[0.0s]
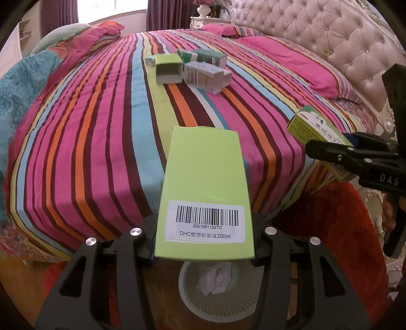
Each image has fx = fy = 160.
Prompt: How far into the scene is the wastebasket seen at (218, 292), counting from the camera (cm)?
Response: The scene depth at the wastebasket seen at (218, 292) is 43.3 cm.

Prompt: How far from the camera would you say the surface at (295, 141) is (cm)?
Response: As far as I can tell, the surface at (295, 141) is 24.0 cm from the camera.

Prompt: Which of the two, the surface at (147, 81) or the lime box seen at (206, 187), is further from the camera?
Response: Of the surface at (147, 81) and the lime box seen at (206, 187), the camera is farther from the surface at (147, 81).

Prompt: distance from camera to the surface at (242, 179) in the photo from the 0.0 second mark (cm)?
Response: The surface at (242, 179) in the photo from the 0.0 second mark lies at roughly 8.3 cm from the camera.

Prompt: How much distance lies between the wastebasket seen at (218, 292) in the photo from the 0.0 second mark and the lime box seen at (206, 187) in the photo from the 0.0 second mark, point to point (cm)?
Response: Measured in 3D, the distance from the wastebasket seen at (218, 292) in the photo from the 0.0 second mark to the lime box seen at (206, 187) in the photo from the 0.0 second mark is 58.3 cm.

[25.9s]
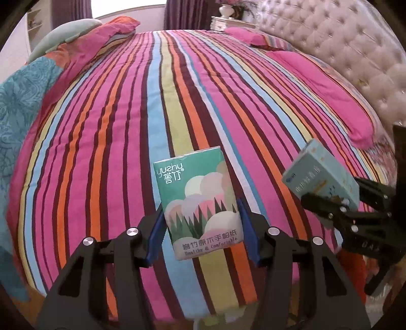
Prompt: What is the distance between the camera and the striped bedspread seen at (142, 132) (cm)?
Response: Seen from the camera, the striped bedspread seen at (142, 132) lies at a depth of 24.6 cm.

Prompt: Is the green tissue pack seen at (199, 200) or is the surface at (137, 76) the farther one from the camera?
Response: When the green tissue pack seen at (199, 200) and the surface at (137, 76) are compared by camera distance, the farther is the surface at (137, 76).

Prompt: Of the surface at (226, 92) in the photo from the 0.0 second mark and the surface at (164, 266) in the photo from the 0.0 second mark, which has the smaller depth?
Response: When the surface at (226, 92) in the photo from the 0.0 second mark and the surface at (164, 266) in the photo from the 0.0 second mark are compared by distance to the camera, the closer is the surface at (226, 92) in the photo from the 0.0 second mark.

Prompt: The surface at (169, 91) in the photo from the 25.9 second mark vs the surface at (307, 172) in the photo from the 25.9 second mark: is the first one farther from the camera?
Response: yes

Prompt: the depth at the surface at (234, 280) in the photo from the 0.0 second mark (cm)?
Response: The surface at (234, 280) in the photo from the 0.0 second mark sits 47.6 cm from the camera.

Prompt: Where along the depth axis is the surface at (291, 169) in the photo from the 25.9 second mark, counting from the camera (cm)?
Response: The camera sees the surface at (291, 169) in the photo from the 25.9 second mark at a depth of 13.4 cm.

